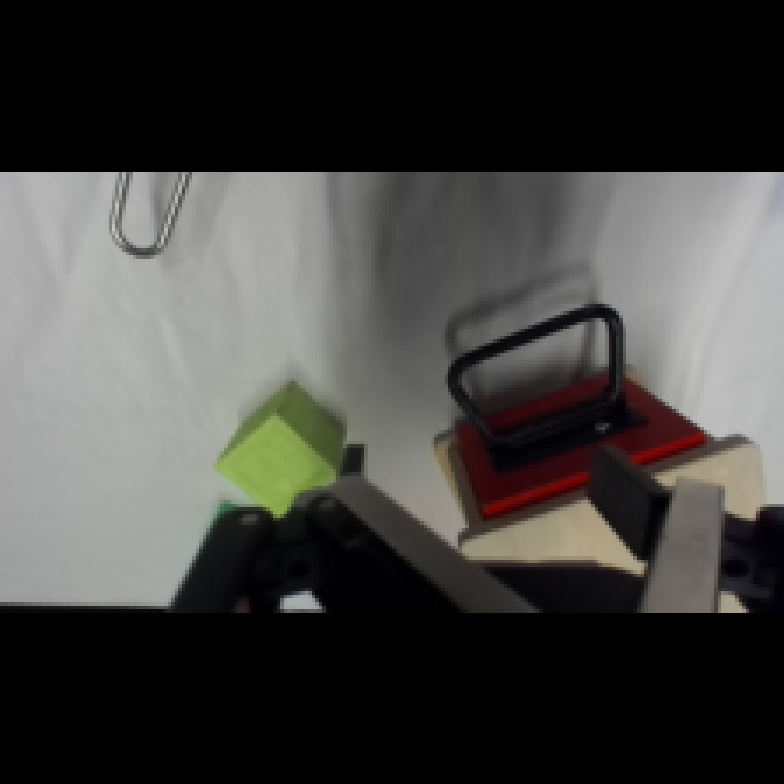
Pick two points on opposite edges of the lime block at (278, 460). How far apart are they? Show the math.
Real span: about 7.3 cm
Opposite edges: (249, 494), (323, 410)
Span in the image = sqrt((323 - 249)^2 + (494 - 410)^2) = 112 px
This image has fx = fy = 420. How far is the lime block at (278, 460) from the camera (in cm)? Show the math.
Distance = focal length * real span / span in the image = 420 * 7.3 / 112 = 27.4 cm
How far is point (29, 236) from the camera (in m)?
0.252
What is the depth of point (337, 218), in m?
0.255
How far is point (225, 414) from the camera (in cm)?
30.5
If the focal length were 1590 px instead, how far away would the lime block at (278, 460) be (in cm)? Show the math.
Distance = focal length * real span / span in the image = 1590 * 7.3 / 112 = 103.6 cm
